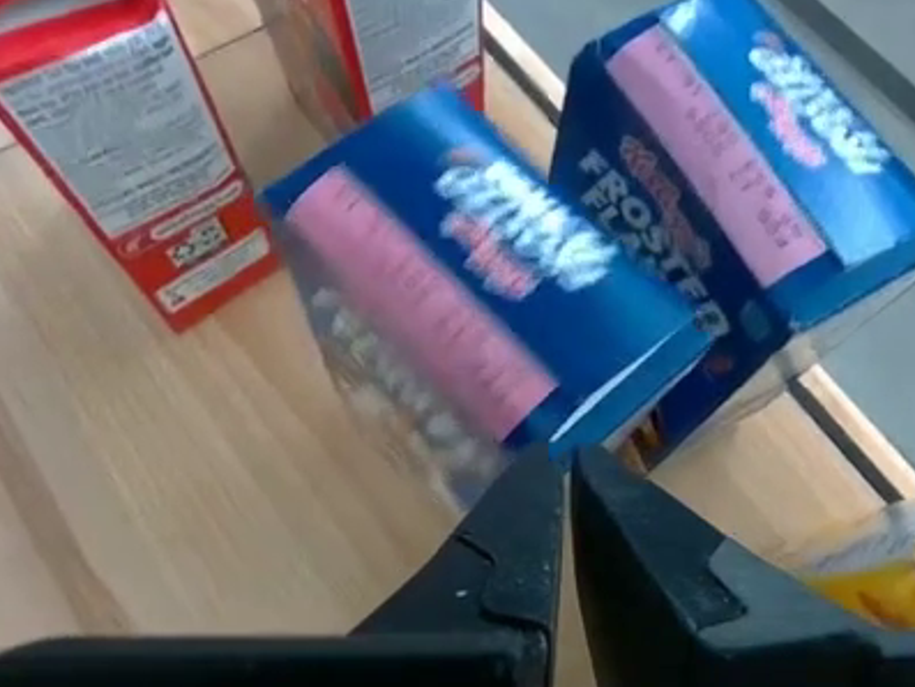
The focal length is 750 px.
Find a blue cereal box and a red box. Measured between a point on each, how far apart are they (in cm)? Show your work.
Blue cereal box: pixel (720, 155), depth ≈ 13.4 cm
Red box: pixel (369, 5), depth ≈ 17.5 cm
Offset across the image ≈ 8.4 cm
Depth offset = 17.5 - 13.4 = 4.1 cm
Straight-line distance = √(offset across the image² + depth offset²) = √(8.4² + 4.1²) = 9.3 cm
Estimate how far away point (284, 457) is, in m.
0.23
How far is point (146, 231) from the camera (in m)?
0.20
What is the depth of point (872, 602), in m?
0.12
